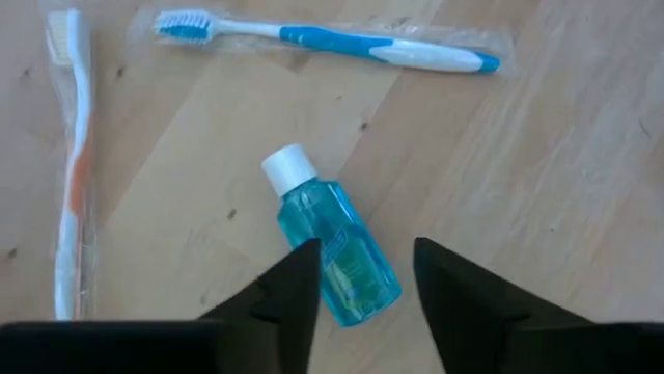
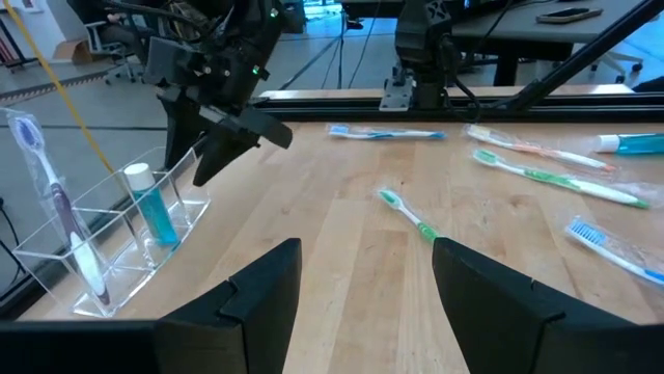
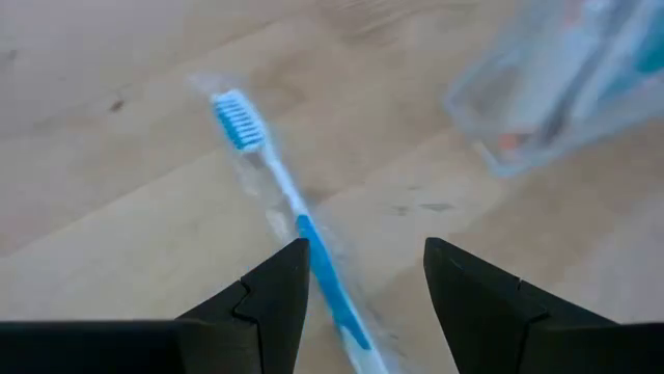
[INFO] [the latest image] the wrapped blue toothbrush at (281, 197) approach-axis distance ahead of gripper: 4.5 cm
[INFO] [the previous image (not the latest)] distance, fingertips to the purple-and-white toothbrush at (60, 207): 32.0 cm
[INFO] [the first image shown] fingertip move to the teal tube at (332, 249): 1.1 cm to the left; 2.3 cm down; 3.9 cm forward
